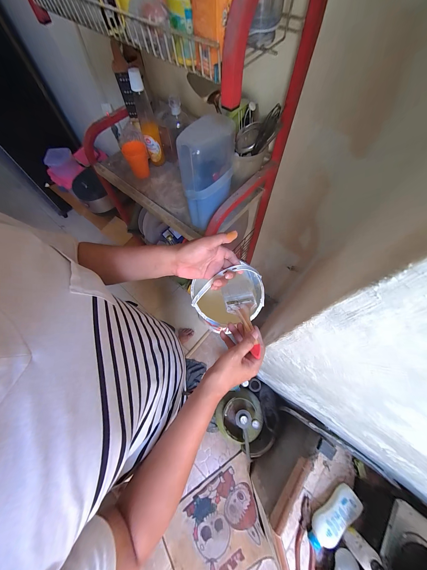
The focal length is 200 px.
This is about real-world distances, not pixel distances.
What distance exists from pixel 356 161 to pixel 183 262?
702 mm

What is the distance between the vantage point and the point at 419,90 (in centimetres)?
48.3

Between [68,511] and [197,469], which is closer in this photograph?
[68,511]

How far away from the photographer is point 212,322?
1.566ft

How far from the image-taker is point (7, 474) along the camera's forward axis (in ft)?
0.479

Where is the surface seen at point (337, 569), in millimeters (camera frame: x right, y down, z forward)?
(361, 826, 579)

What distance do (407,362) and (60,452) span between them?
0.340 meters

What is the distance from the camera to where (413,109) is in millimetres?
515

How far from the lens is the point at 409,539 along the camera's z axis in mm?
558

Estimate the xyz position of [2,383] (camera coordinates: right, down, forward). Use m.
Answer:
(-0.169, 0.079, 0.160)

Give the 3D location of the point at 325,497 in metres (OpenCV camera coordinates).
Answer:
(0.377, 0.714, 0.670)

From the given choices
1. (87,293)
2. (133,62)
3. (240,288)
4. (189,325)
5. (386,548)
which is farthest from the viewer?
(189,325)

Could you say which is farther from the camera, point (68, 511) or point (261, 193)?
point (261, 193)

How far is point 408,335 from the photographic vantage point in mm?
179

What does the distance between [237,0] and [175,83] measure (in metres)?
0.660

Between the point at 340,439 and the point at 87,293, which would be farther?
the point at 340,439

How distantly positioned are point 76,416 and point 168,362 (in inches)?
7.44

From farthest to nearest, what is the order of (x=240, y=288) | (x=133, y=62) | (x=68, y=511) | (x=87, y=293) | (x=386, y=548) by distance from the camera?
(x=133, y=62) → (x=386, y=548) → (x=240, y=288) → (x=87, y=293) → (x=68, y=511)

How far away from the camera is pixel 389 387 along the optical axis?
0.263m

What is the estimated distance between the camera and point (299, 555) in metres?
0.634

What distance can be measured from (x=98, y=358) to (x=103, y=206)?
56.13 inches

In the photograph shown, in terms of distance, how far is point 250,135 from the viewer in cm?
53.4

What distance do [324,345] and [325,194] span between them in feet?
2.300
